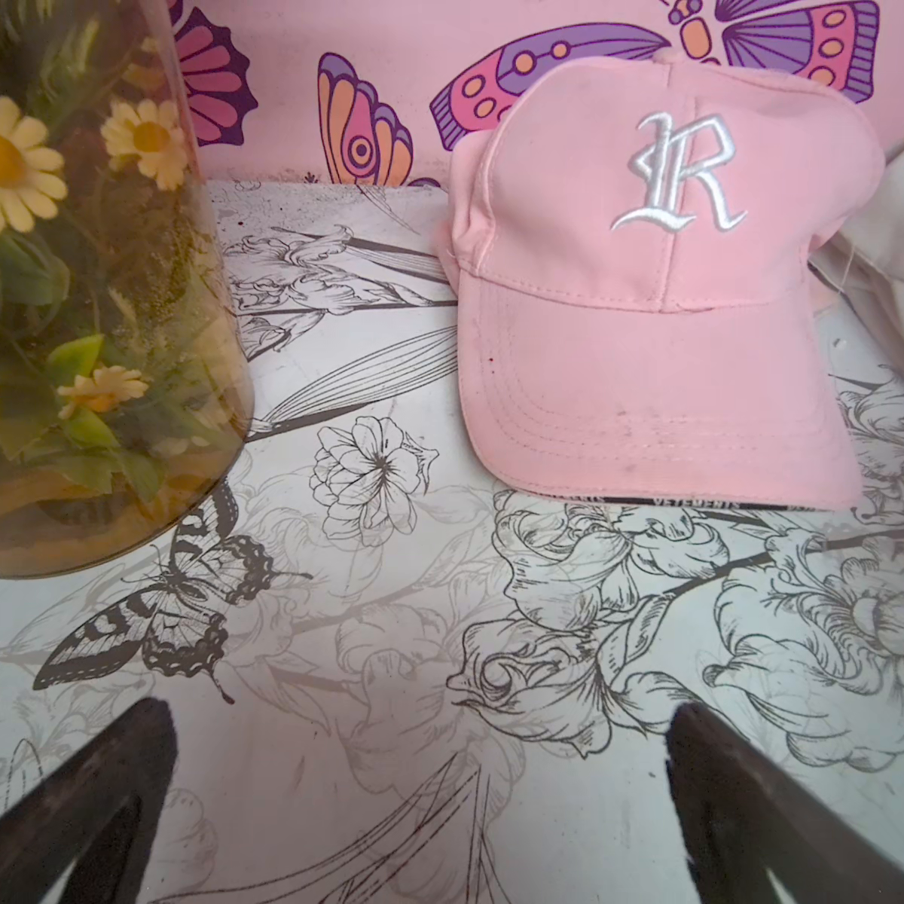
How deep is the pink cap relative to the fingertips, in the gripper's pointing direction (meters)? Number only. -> 0.147
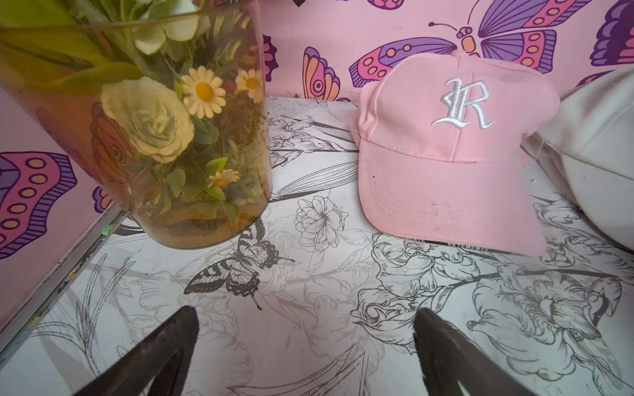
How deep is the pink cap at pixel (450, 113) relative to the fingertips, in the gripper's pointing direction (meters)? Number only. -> 0.142
